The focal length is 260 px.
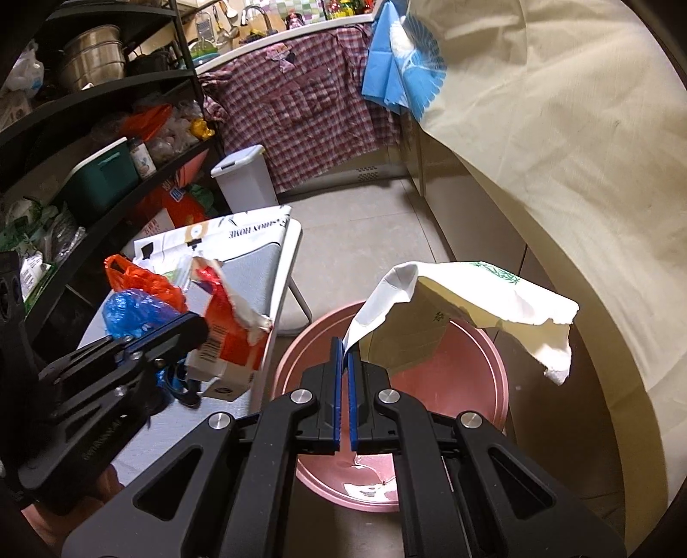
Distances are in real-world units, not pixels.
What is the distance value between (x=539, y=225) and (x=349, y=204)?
3.332 ft

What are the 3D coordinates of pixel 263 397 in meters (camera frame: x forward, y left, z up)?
(0.236, 0.080, -0.116)

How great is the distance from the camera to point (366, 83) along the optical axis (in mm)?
633

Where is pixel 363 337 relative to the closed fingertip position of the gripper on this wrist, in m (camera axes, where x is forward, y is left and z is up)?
(-0.016, -0.007, 0.012)

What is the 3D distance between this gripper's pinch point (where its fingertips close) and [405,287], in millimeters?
48

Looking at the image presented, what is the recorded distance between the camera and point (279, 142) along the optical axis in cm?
102.7

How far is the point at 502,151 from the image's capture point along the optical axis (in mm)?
170

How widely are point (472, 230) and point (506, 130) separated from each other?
309 millimetres

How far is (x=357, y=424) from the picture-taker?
7.0 cm

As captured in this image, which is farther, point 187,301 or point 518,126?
point 187,301

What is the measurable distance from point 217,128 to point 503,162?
120.4 centimetres

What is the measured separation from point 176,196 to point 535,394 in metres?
1.138

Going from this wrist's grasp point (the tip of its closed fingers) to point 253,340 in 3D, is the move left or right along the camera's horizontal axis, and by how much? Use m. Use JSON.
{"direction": "left", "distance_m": 0.063}

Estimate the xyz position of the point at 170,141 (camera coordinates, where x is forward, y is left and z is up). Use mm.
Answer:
(760, 679, 549)

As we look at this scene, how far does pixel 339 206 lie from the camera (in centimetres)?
110.9

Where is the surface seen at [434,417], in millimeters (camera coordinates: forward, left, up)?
(72, -29, -43)

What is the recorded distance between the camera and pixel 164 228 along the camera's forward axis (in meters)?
0.720

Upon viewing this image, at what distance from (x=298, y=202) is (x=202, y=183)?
1.550 ft

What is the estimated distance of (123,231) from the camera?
595 millimetres

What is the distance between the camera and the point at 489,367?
0.242m

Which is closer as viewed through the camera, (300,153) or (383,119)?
(383,119)

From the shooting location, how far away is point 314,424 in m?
0.070

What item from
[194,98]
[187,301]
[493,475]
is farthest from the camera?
[194,98]

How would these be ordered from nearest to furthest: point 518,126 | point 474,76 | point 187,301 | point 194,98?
1. point 518,126
2. point 474,76
3. point 187,301
4. point 194,98

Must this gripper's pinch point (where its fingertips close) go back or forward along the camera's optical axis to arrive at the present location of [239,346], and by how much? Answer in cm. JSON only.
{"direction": "forward", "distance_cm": 3.4}

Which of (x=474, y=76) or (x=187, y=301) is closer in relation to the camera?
(x=474, y=76)

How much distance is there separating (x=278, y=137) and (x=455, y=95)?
0.967m
